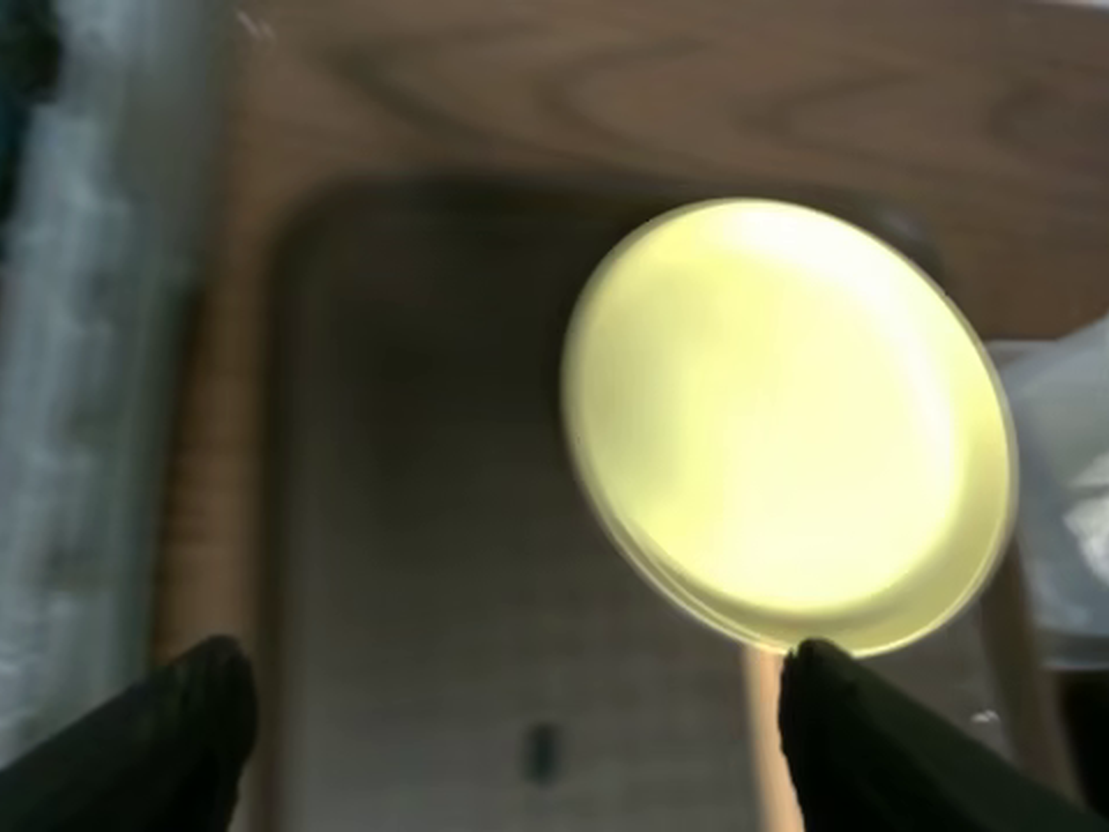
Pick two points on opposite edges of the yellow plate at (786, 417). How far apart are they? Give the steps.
Actual span ≈ 18.3 cm
Edges: (567, 427), (1008, 427)
Apparent span = 1008 − 567 = 441 px
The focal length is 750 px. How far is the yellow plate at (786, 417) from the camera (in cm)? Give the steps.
Distance from the camera = focal length × actual span ÷ apparent span = 750 × 18.3 ÷ 441 = 31.1 cm
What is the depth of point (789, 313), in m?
0.329
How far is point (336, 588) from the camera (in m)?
0.264
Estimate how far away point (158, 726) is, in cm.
7.6
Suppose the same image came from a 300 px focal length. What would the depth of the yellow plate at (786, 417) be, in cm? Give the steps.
Distance from the camera = focal length × actual span ÷ apparent span = 300 × 18.3 ÷ 441 = 12.4 cm
